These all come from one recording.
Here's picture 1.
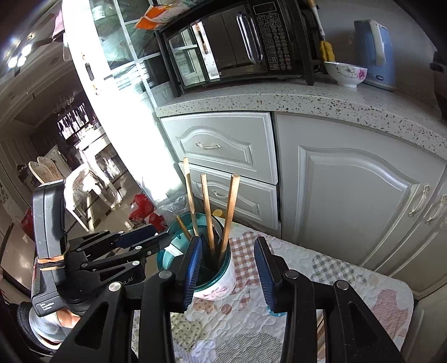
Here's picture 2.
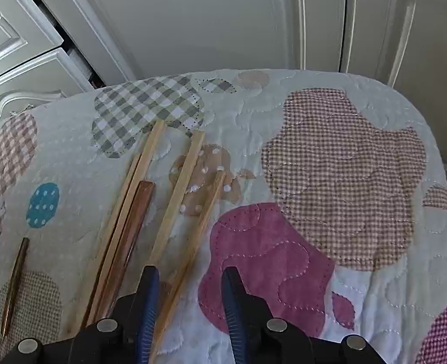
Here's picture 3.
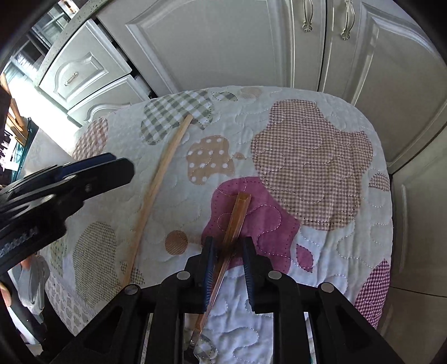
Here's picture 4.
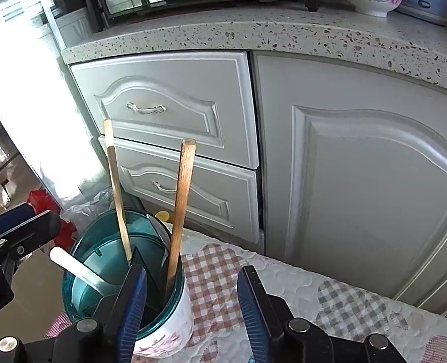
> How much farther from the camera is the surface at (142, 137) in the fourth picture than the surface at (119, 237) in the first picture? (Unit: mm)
429 mm
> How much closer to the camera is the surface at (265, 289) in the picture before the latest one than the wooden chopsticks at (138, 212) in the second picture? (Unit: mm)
91 mm
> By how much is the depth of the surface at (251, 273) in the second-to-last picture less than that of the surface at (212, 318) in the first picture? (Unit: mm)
186 mm
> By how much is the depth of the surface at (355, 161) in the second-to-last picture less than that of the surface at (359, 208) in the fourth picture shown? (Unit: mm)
327 mm
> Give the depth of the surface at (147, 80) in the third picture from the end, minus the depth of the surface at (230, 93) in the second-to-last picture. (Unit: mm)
55 mm
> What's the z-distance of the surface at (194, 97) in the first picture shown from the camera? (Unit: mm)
about 466 mm
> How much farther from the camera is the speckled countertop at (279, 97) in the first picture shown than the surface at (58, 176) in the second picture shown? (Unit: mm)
98 mm
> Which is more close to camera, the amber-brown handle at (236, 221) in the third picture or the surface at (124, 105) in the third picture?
the amber-brown handle at (236, 221) in the third picture
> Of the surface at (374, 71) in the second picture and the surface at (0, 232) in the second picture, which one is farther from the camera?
the surface at (374, 71) in the second picture
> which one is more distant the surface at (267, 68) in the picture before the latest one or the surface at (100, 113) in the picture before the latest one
the surface at (100, 113) in the picture before the latest one
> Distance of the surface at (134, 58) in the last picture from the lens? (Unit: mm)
about 447 mm
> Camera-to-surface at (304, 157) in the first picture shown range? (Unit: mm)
about 384 mm
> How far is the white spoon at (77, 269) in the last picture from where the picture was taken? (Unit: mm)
about 226 mm
